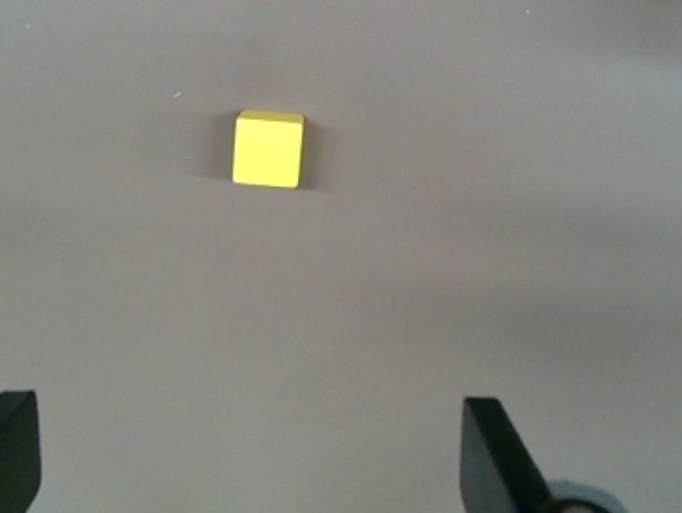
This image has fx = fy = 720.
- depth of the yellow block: 54.3 centimetres
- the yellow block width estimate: 4.9 centimetres
